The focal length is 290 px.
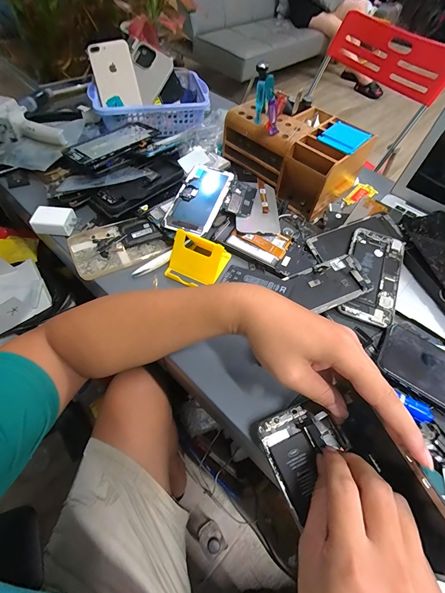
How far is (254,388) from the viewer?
1.101 ft

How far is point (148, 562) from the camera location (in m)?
0.411

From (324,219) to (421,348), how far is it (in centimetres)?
23.7

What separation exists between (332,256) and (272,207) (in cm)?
13.3

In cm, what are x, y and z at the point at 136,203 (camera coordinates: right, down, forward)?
(-13.5, -14.5, 44.9)

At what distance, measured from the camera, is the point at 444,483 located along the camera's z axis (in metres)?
0.274

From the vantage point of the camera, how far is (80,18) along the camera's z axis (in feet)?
2.112

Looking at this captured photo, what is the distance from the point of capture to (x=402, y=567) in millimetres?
178

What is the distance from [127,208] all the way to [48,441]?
862 mm

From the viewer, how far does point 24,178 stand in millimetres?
515

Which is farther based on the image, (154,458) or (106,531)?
(154,458)

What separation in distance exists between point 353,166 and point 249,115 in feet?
0.622

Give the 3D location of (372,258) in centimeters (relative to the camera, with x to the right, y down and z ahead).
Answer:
(21.9, -5.6, 42.1)

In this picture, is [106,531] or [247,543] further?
[247,543]

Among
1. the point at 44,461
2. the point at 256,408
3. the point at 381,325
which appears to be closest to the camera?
the point at 256,408

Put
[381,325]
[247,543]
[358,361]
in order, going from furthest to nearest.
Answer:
[247,543]
[381,325]
[358,361]

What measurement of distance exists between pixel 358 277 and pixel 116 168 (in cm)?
43.3

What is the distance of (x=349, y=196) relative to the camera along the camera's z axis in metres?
0.537

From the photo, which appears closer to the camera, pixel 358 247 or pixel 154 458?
pixel 358 247

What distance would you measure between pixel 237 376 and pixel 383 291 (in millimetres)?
236

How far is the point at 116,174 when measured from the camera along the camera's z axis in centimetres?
49.2

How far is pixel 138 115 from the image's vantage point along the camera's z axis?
0.551 metres

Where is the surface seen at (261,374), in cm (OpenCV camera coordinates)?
(4.7, 9.3, 34.5)
